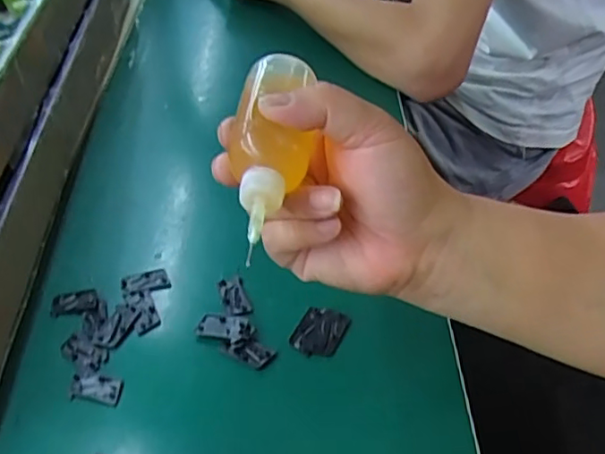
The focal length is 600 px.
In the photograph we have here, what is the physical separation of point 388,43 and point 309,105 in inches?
11.96

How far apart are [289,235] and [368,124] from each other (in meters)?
0.065

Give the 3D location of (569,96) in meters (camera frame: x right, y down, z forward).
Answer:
(0.331, -0.162, 0.749)

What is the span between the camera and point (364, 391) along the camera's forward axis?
0.360 metres

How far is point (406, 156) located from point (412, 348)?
14.4 centimetres

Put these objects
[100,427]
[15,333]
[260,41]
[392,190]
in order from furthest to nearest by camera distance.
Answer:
[260,41] → [15,333] → [100,427] → [392,190]

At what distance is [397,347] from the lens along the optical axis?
374 millimetres

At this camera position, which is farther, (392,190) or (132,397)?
(132,397)

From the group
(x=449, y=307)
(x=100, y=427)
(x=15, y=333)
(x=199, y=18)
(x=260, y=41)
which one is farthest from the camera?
(x=199, y=18)

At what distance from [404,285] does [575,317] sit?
9.3 cm

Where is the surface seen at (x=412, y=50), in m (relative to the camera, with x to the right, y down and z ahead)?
(0.097, -0.157, 0.535)

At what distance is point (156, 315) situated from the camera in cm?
40.8

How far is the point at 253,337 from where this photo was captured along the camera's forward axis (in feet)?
1.260

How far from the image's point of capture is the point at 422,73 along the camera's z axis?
21.16 inches

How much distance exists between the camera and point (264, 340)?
1.259 feet

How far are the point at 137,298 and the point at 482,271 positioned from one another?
236 millimetres

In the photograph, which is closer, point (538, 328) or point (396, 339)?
point (538, 328)

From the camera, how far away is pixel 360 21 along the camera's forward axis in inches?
22.41

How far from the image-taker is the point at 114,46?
65.3 centimetres

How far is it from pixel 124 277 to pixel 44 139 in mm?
148

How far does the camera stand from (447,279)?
301 mm

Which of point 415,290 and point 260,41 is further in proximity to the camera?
point 260,41

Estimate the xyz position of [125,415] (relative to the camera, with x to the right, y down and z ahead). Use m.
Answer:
(-0.105, 0.112, 0.360)
